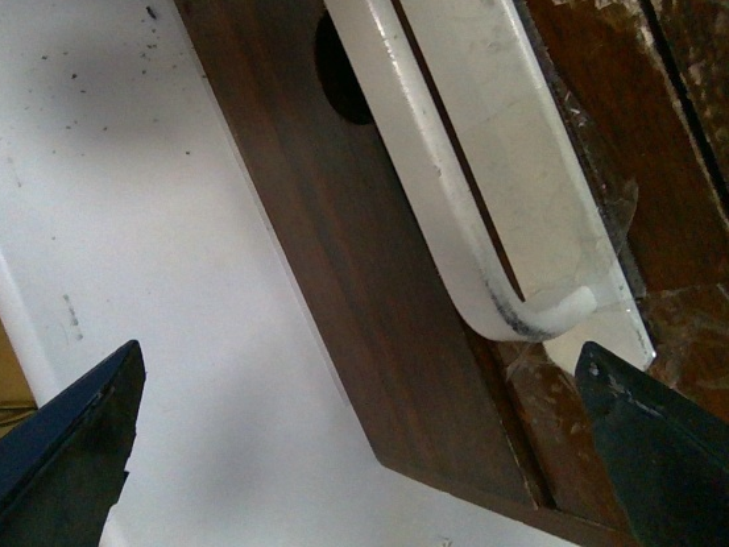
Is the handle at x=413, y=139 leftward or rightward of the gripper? Right
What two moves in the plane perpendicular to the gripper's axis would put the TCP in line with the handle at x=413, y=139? Right by 2 cm, up by 3 cm
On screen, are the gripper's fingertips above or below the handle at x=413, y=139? Below
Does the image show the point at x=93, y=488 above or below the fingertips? Below
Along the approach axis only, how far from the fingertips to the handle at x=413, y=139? About 3 cm
